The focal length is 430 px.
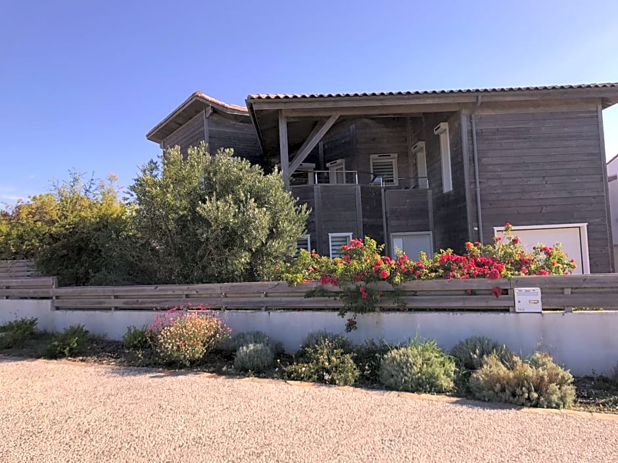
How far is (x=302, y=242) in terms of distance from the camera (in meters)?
12.3

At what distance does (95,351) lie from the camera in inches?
302

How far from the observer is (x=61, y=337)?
759cm

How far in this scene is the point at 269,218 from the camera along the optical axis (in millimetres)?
8344

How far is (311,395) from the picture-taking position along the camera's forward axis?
4984 millimetres

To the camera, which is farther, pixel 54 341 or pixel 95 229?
pixel 95 229

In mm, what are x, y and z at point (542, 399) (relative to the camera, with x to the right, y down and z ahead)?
(2406, 1738, 4469)

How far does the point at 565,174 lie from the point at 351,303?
7.99 m

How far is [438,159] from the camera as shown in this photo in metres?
12.8

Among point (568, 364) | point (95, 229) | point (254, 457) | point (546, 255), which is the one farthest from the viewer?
point (95, 229)

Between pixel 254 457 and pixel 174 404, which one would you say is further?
pixel 174 404

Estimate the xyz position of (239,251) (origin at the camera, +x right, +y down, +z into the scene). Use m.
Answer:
(-1.28, 0.37, 7.96)

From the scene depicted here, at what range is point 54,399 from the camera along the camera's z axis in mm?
5117

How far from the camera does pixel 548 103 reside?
1129cm

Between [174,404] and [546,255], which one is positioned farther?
[546,255]

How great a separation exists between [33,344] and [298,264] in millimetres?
5476

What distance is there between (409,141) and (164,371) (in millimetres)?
11582

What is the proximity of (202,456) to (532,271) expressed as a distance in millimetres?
5308

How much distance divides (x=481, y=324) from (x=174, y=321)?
4580mm

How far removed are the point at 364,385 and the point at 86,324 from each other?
629cm

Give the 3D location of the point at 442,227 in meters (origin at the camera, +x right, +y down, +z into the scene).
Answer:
(3.83, -0.11, 12.40)

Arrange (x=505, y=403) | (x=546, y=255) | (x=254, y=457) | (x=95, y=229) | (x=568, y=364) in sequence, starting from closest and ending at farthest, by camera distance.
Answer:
(x=254, y=457)
(x=505, y=403)
(x=568, y=364)
(x=546, y=255)
(x=95, y=229)

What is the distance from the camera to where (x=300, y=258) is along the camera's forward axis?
25.6ft
